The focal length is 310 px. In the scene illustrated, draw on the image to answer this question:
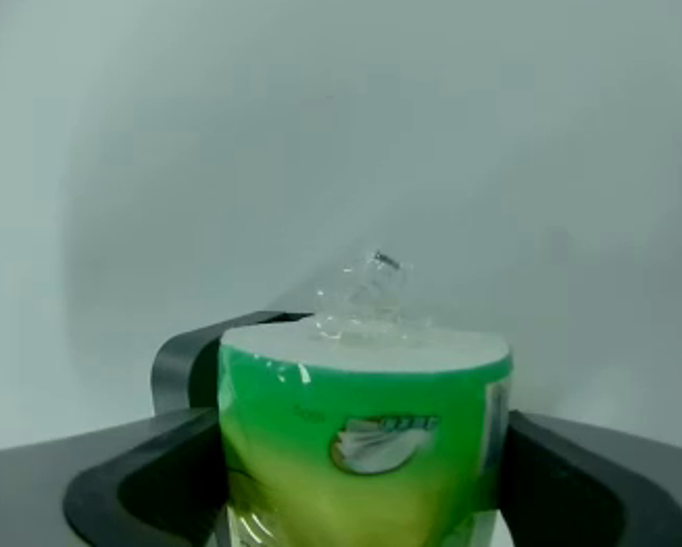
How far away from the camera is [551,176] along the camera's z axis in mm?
162

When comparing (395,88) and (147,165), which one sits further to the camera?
(147,165)

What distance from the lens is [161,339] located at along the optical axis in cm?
22.4

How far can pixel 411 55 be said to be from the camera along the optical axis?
0.587 ft

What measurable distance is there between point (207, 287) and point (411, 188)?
15.4 cm

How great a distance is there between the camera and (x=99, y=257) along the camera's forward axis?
0.786 feet

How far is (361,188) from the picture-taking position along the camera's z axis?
18.8cm

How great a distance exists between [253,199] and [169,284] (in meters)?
0.092

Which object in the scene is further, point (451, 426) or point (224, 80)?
point (224, 80)

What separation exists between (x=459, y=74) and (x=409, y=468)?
21.5 cm

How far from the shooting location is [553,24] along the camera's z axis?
6.10 inches

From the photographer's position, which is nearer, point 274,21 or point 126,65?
point 274,21

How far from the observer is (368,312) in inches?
7.24

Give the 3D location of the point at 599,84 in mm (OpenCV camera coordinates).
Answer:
(174, -128, 150)

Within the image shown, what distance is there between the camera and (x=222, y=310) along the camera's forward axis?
0.211m

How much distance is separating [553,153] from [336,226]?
14.6 cm

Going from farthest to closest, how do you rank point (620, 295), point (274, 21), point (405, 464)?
point (274, 21) → point (620, 295) → point (405, 464)

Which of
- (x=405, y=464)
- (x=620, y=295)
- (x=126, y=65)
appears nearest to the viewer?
(x=405, y=464)

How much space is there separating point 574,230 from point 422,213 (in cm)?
9.6

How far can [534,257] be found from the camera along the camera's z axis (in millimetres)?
166

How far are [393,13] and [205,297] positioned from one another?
0.802 ft

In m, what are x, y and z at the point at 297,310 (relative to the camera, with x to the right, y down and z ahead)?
(-0.028, 0.023, 0.199)

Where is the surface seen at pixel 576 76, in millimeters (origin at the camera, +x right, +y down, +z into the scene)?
(157, -133, 154)
